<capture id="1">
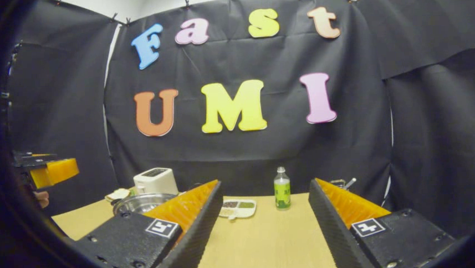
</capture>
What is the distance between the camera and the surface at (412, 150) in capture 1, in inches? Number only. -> 21.9
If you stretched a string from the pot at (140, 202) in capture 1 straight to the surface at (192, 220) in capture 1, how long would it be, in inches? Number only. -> 23.4
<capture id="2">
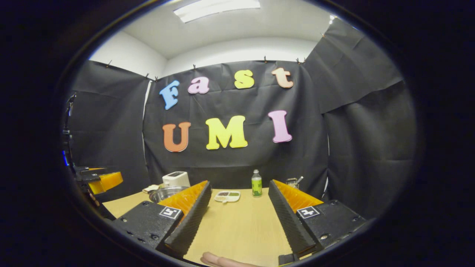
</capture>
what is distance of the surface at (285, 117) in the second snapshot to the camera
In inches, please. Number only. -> 37.2
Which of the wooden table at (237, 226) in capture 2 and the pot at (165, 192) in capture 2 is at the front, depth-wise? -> wooden table
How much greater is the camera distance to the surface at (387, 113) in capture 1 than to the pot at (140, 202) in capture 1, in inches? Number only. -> 8.1
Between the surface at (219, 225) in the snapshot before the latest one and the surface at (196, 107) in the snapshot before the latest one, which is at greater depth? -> surface at (196, 107) in the snapshot before the latest one
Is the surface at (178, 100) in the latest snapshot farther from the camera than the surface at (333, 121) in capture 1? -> yes
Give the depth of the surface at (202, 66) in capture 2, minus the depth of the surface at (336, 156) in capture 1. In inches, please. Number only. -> 13.9
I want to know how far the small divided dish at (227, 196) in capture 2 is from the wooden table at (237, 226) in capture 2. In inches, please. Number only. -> 13.6
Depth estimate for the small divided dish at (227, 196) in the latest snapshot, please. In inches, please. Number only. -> 27.7
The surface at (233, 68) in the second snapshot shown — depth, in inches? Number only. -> 42.5
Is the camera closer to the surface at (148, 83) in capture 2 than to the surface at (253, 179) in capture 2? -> no
